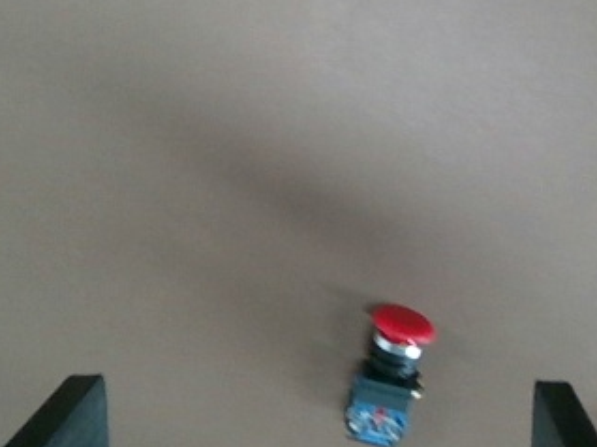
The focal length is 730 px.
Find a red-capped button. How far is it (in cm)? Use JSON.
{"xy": [404, 327], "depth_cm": 42.9}
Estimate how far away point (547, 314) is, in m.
0.45
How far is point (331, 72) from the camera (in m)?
0.44
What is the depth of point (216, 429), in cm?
45.6
